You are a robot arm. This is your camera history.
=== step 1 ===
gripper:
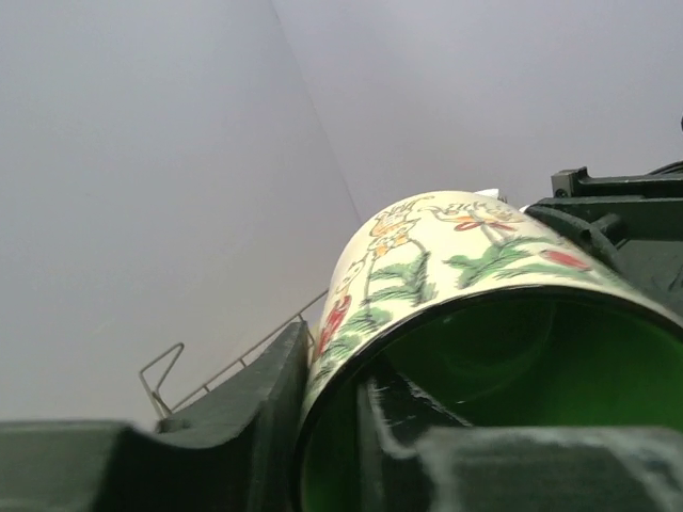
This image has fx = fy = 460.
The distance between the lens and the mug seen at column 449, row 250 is 116 millimetres.
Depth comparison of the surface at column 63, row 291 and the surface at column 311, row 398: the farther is the surface at column 63, row 291.
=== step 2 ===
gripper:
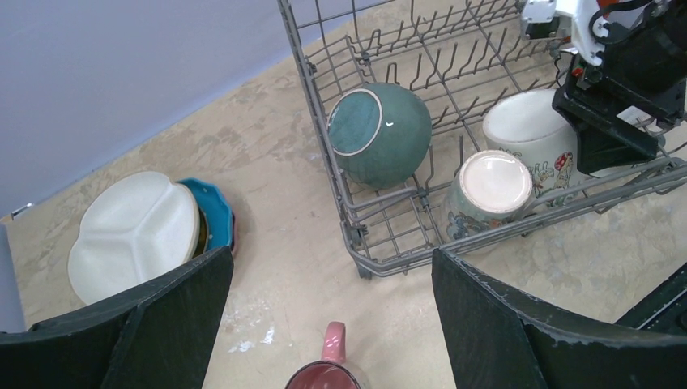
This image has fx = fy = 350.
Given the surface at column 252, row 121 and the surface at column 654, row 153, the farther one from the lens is the surface at column 252, row 121.
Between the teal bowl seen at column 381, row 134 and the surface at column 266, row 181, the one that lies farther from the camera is the surface at column 266, row 181.
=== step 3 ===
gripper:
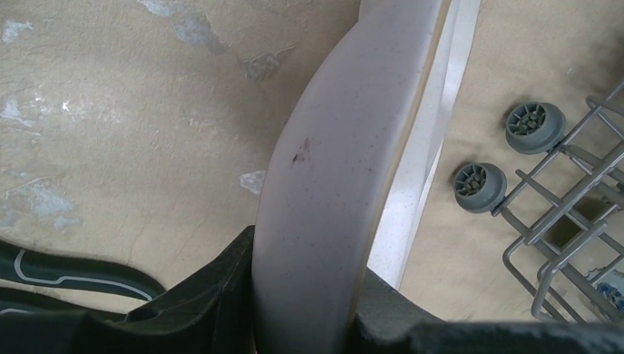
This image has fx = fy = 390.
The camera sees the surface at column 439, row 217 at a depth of 302 millimetres.
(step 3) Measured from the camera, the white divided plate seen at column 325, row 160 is 83 millimetres away.
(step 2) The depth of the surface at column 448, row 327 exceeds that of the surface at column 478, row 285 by 24 millimetres.
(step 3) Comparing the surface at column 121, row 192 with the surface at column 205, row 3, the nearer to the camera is the surface at column 205, row 3.
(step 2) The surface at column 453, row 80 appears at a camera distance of 631 millimetres.
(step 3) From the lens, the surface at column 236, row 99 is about 209 millimetres away.
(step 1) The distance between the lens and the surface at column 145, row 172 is 659 millimetres.
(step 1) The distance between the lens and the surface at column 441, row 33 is 652 millimetres.
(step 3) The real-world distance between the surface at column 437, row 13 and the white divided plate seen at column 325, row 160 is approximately 41 millimetres.
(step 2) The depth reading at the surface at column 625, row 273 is 471 millimetres.
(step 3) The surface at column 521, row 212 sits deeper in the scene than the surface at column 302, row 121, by 236 millimetres.
